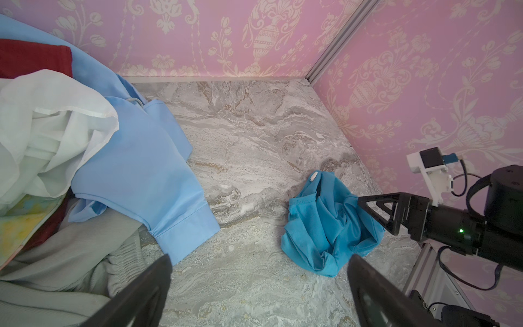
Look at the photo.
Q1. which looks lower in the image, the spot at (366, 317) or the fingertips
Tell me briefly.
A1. The spot at (366, 317) is lower in the image.

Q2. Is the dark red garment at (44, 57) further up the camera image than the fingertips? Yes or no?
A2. Yes.

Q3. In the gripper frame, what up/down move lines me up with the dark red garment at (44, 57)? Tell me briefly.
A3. Move the gripper 3.7 in up.

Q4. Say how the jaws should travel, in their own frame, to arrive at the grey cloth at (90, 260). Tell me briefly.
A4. Go 7.9 in left, 4.3 in down and 3.4 in forward.

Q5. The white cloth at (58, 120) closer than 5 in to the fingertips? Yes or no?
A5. No.

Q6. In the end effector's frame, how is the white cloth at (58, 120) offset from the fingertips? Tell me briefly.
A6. Shift 10.0 in left, 1.0 in up and 6.7 in forward.

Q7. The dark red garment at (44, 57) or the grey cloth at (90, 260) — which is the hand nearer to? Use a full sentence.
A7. Out of the dark red garment at (44, 57) and the grey cloth at (90, 260), the TCP is closer to the grey cloth.

